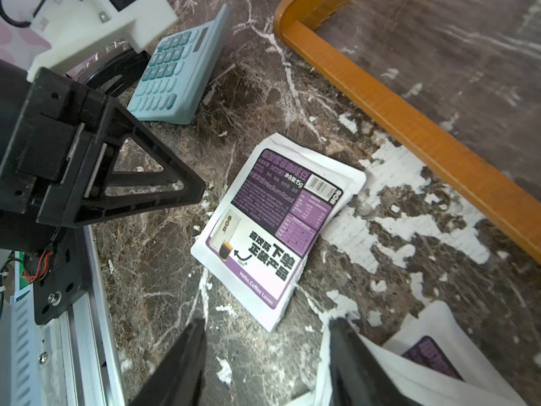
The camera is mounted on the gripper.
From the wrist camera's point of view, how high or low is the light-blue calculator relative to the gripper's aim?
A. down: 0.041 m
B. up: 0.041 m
B
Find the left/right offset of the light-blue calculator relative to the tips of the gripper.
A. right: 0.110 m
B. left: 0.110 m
B
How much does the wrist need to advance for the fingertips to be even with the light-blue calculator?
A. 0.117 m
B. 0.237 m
B
